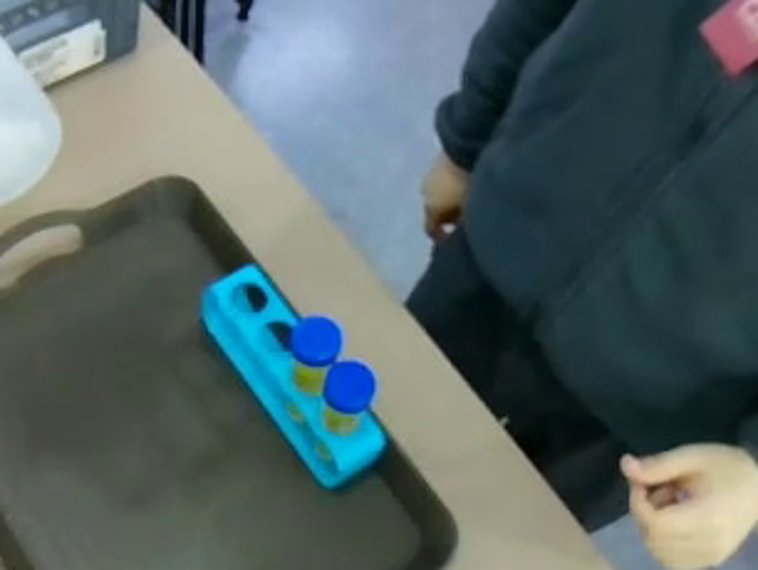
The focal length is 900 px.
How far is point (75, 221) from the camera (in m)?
0.705
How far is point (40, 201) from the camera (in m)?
0.738
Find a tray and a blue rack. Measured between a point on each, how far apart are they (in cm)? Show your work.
Tray: at (154, 521), depth ≈ 63.8 cm
Blue rack: at (248, 318), depth ≈ 64.6 cm
Gap in the image plane ≈ 16.1 cm
Depth gap = 64.6 − 63.8 = 0.8 cm
Distance = √(gap in the image plane² + depth gap²) = √(16.1² + 0.8²) = 16.1 cm
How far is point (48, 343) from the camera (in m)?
0.684
